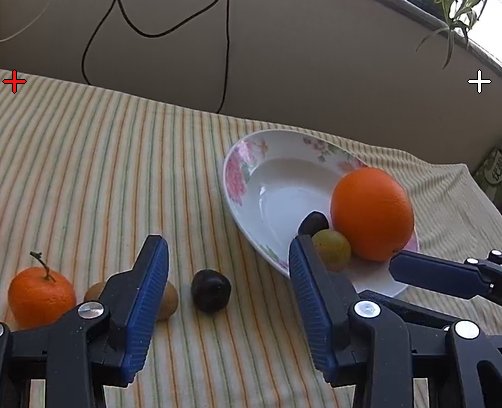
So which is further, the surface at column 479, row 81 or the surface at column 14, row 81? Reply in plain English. For the surface at column 479, row 81 versus the surface at column 14, row 81, the deeper object is the surface at column 479, row 81.
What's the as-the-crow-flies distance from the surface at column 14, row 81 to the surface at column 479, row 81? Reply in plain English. The actual distance between the surface at column 14, row 81 and the surface at column 479, row 81 is close to 83.2 centimeters.
